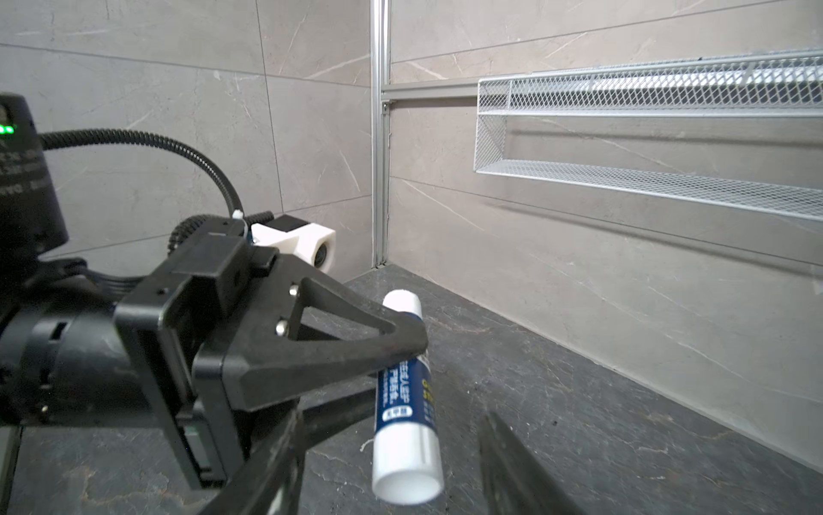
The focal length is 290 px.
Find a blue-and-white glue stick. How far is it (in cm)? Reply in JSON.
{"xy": [407, 467], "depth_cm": 9.5}
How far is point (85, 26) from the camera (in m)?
0.394
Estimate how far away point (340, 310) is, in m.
0.139
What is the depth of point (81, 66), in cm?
40.0
